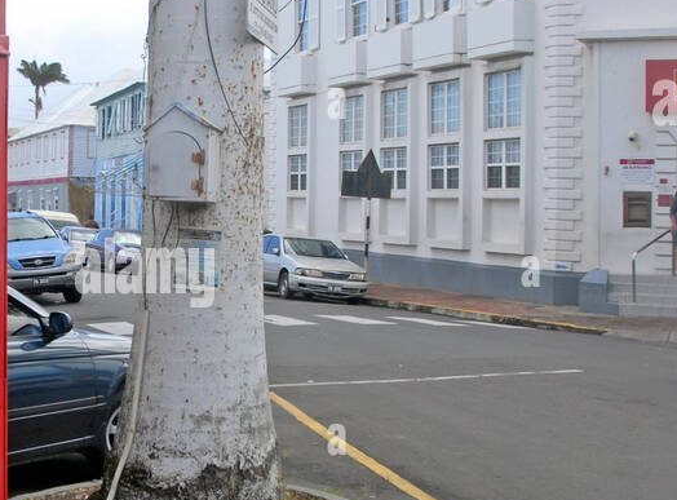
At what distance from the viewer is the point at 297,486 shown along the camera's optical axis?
28.4ft

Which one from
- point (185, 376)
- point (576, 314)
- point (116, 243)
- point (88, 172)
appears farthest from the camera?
point (88, 172)

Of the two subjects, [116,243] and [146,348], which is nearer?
[146,348]

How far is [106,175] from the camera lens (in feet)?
216

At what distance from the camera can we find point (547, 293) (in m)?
27.0

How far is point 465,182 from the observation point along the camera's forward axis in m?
30.7

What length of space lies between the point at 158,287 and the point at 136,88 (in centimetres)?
5780

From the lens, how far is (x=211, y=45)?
710cm

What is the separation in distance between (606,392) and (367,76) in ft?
72.6

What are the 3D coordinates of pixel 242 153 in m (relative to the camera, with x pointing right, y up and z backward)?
(-0.51, 0.51, -7.18)

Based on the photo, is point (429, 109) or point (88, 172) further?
point (88, 172)

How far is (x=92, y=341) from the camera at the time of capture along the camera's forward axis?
30.8 feet

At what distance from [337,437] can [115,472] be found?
12.2 ft

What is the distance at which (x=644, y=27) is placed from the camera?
26445 millimetres

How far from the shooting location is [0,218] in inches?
204

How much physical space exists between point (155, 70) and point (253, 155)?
27.5 inches

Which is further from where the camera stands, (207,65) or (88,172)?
(88,172)

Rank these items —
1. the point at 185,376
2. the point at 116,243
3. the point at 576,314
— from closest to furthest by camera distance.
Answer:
the point at 185,376 → the point at 576,314 → the point at 116,243

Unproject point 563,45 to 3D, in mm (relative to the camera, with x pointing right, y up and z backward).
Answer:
(4246, 3887, -27094)

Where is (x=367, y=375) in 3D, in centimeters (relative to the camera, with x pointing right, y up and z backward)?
(31, -138, -1493)

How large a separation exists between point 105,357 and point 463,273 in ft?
70.7

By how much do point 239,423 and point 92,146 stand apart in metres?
71.0

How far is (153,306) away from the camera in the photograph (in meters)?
7.09
